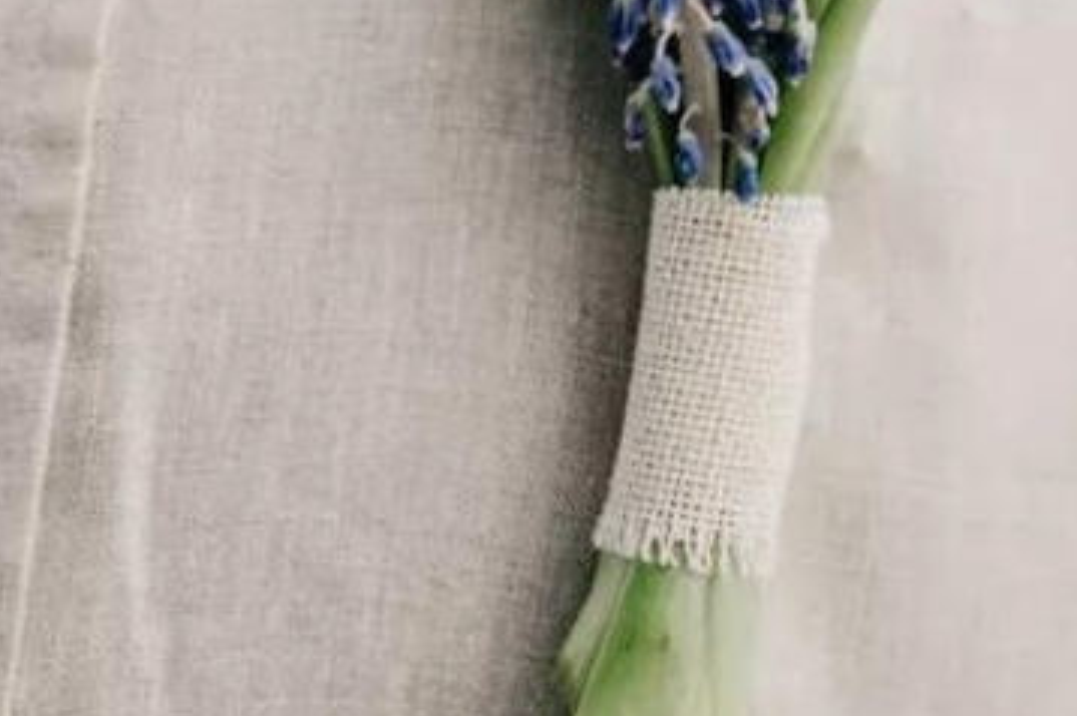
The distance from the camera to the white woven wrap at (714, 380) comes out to 0.48 m.
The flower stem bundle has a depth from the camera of 0.49 m.
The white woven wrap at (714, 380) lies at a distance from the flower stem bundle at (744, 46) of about 0.03 m.
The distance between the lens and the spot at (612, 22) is 0.49 m.
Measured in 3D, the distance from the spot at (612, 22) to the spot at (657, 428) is 0.04 m.
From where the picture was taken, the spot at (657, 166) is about 0.49 m away.
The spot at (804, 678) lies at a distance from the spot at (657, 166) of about 0.05 m.
